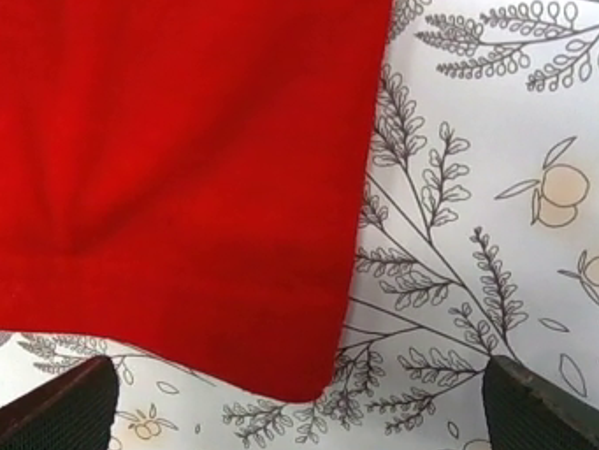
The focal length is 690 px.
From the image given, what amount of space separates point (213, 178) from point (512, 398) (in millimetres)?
83

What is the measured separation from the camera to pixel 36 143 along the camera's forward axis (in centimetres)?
17.4

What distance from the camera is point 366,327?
0.546 feet

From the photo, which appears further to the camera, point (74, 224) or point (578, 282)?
point (74, 224)

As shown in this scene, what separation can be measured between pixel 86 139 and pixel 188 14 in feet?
0.133

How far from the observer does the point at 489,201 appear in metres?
0.149

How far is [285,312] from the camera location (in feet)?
0.554

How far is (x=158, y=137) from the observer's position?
164mm

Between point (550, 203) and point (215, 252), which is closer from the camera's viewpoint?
point (550, 203)

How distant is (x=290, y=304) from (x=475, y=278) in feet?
0.145

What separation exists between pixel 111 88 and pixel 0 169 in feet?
0.132

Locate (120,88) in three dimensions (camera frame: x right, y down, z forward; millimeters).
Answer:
(-41, -31, 162)

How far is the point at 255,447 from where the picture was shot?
0.187 metres

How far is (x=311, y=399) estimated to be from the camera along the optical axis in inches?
6.89

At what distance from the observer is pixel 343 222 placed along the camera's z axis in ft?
0.521

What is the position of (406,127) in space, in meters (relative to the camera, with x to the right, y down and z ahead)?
(0.023, -0.021, 0.151)

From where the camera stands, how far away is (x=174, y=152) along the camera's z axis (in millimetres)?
164

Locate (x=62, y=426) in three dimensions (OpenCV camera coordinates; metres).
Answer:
(-0.041, 0.035, 0.117)

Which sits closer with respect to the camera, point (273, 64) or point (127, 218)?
point (273, 64)

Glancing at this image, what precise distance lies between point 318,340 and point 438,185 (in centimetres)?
4.8

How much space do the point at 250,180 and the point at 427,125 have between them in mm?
42
